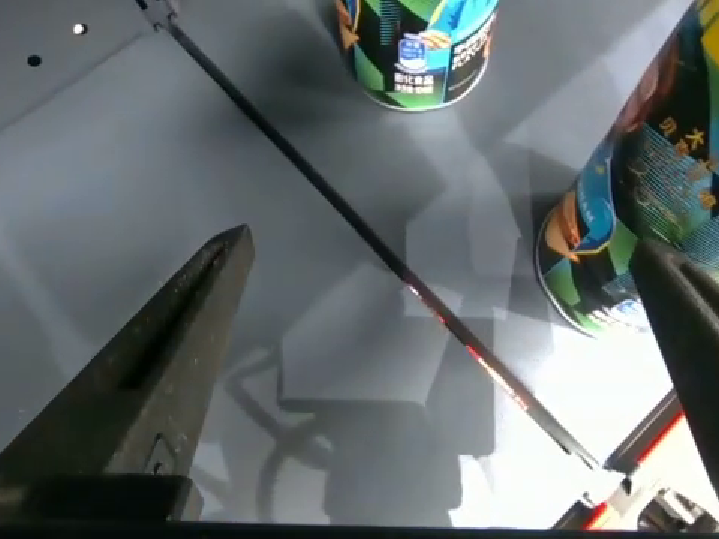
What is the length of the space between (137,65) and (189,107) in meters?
0.038

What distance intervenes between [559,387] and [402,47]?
14.7 cm

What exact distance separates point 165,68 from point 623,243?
226 millimetres

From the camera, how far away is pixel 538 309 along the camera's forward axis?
20.2 centimetres

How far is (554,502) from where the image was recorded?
0.180 m

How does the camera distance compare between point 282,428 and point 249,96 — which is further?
point 249,96

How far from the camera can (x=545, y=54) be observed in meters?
0.243

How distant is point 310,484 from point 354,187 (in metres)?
0.124

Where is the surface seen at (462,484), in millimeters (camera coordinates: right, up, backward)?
(38, -80, -184)

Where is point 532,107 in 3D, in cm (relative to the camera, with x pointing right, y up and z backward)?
(8.1, 7.6, -23.2)

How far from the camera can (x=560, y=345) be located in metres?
0.198

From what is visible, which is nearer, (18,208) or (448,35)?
(448,35)

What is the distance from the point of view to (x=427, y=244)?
0.215 metres

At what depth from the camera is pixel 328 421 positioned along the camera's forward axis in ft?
0.642

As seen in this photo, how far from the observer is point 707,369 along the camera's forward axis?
3.62 inches

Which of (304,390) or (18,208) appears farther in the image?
(18,208)

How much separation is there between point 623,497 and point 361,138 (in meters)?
0.184

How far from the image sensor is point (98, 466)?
0.230 feet

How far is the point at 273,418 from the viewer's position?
198 millimetres

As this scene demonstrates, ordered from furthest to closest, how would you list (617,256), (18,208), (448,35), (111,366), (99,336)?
(18,208) → (99,336) → (448,35) → (617,256) → (111,366)

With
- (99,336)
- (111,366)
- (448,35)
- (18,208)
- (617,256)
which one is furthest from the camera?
(18,208)

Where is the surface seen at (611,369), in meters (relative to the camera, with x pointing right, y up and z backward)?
(0.101, -0.040, -0.194)

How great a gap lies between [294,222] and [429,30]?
0.311 ft
